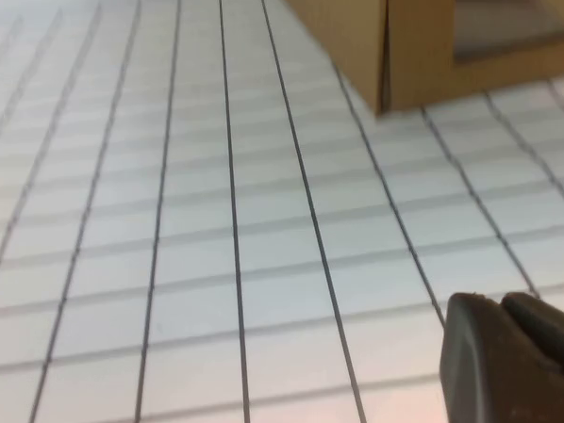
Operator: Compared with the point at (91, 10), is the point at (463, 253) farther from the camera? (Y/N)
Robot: N
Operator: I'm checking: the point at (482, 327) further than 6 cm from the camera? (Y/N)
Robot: Y
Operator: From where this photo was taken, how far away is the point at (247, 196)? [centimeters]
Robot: 35.5
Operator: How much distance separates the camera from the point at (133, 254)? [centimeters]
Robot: 32.4
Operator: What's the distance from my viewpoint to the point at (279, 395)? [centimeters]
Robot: 24.7
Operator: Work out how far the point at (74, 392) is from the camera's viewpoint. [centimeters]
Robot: 25.8
